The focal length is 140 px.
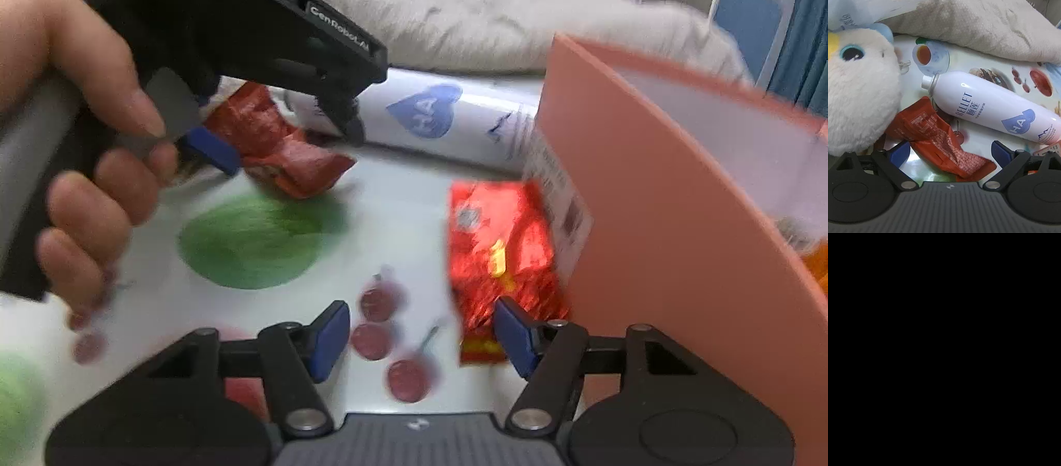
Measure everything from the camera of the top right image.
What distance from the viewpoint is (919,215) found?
1.76 inches

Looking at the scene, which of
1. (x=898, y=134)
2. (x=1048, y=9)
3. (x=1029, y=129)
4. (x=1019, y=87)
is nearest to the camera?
(x=898, y=134)

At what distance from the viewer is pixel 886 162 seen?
0.263 feet

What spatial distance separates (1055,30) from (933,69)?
1.752ft

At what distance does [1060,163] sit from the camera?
0.205 feet

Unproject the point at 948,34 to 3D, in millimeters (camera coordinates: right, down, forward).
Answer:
(7, -155, 238)

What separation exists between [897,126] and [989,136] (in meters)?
0.128

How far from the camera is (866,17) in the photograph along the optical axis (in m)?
0.097

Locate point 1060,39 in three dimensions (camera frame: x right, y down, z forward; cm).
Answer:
(39.6, -26.1, 31.5)

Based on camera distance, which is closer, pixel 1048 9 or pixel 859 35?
pixel 859 35

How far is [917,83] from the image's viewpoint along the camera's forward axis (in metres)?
0.206

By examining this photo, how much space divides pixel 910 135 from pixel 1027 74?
12.32 inches

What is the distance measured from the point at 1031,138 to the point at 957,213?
191 millimetres

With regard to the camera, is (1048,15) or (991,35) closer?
(991,35)

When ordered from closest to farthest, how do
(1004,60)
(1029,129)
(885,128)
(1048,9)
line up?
(885,128) < (1029,129) < (1004,60) < (1048,9)

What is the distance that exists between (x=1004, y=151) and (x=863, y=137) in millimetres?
115

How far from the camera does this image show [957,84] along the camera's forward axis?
15.8cm

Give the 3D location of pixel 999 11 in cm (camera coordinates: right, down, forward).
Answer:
(14.5, -27.9, 28.6)

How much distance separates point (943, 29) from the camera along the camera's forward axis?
0.229 m

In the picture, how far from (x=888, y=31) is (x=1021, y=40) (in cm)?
29.4

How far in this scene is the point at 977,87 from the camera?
0.160 metres

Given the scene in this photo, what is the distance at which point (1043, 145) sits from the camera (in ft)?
0.718

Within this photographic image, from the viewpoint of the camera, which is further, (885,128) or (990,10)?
(990,10)
